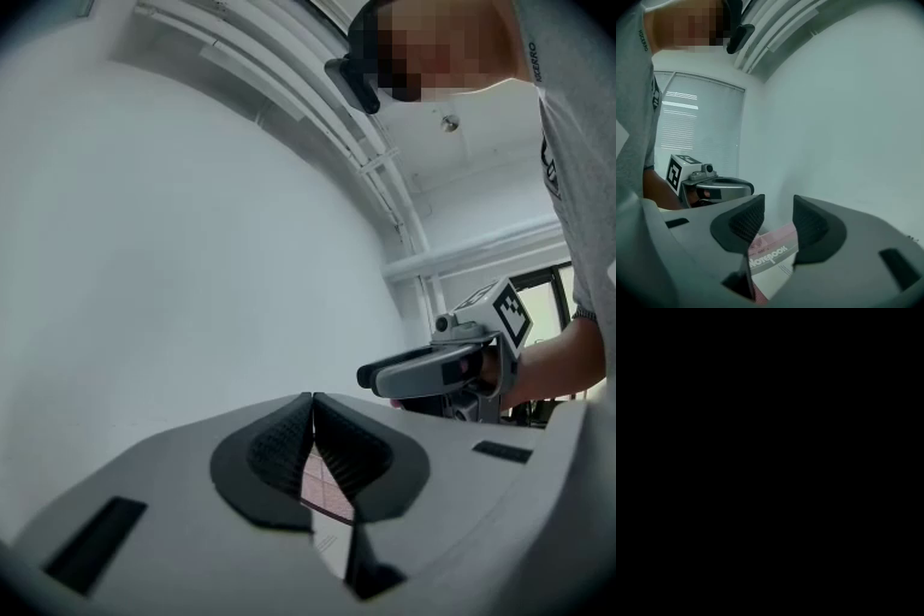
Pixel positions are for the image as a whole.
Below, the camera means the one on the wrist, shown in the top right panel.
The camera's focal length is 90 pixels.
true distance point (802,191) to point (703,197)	59.3 centimeters
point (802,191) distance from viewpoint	58.6 centimeters
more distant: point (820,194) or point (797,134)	point (797,134)
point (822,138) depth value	50.6 centimeters
